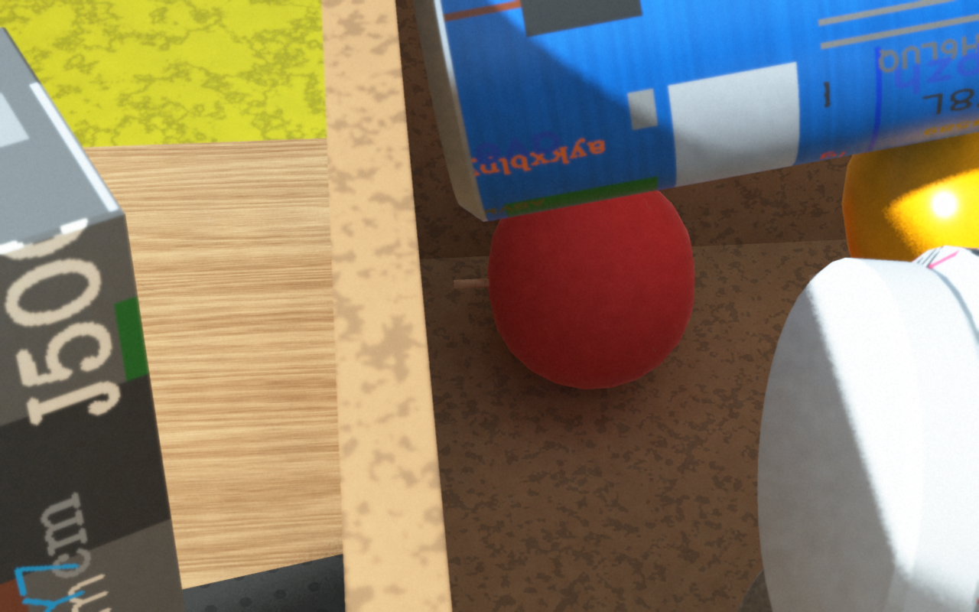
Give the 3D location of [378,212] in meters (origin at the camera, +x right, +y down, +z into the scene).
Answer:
(-0.016, -0.013, 0.264)

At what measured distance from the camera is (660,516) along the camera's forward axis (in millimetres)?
509

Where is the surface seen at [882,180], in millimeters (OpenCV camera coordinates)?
(82, -26, 385)

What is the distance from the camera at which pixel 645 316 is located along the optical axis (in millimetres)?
507

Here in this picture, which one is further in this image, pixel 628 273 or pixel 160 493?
pixel 628 273

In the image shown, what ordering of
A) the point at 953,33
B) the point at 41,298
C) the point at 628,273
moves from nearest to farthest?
the point at 41,298 → the point at 953,33 → the point at 628,273

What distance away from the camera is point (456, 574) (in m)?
0.493

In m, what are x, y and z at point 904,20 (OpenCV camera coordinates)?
(0.073, -0.051, 0.328)

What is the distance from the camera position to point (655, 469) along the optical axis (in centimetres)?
52.2

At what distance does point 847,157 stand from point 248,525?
21.7 centimetres

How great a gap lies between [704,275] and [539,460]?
9.7 cm

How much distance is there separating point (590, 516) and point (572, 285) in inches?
2.52

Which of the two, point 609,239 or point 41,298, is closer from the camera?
point 41,298

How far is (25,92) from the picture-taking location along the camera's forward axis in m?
0.318

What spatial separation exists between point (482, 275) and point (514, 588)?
0.125 m

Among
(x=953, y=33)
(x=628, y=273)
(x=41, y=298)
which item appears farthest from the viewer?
(x=628, y=273)

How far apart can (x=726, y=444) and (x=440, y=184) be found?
119mm

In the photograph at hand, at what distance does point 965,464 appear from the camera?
0.284m

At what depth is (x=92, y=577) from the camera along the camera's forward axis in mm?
345

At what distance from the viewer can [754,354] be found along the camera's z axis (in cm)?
55.7

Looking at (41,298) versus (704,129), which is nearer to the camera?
(41,298)

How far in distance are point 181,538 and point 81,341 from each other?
205 millimetres

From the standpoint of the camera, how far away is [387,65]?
29.1cm
